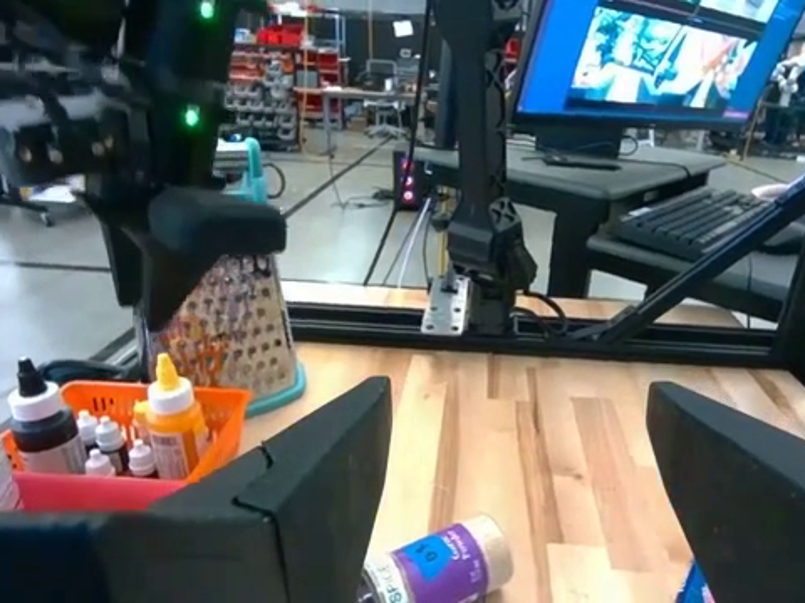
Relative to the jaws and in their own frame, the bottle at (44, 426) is 30 centimeters to the left, 14 centimeters down and 21 centimeters forward.
